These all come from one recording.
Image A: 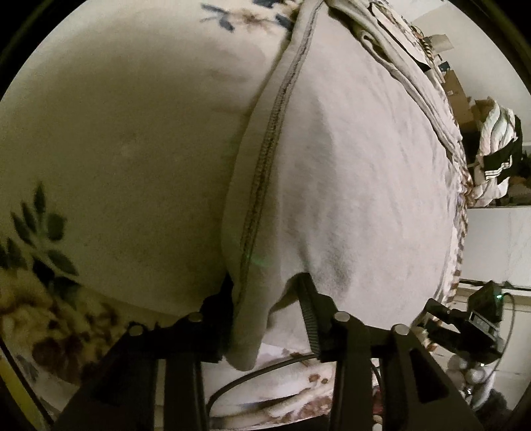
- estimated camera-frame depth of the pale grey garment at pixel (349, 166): 134 mm.
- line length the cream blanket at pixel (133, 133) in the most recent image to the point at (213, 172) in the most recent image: 56 mm.
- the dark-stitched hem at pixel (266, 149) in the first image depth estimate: 103 mm.
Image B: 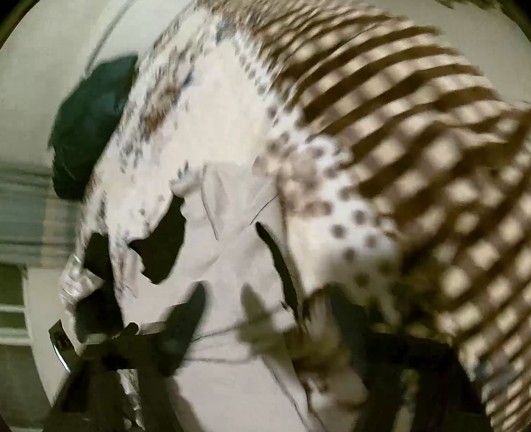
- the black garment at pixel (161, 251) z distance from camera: 306 mm.
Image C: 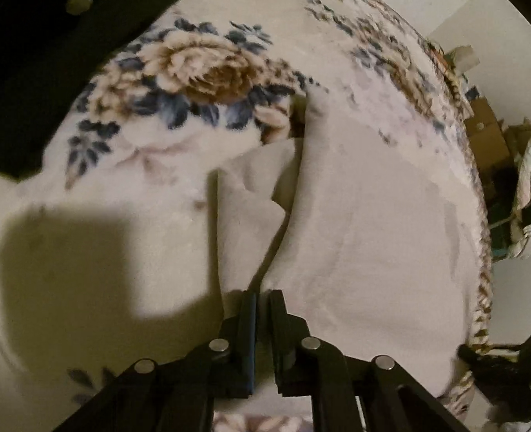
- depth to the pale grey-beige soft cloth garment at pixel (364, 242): 176 mm.
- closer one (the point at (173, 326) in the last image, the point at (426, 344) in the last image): The point at (173, 326) in the last image.
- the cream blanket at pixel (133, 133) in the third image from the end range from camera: 91 mm.
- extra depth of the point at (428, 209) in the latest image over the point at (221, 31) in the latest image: 57 mm.
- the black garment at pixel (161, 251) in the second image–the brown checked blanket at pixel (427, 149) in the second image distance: 352 mm.
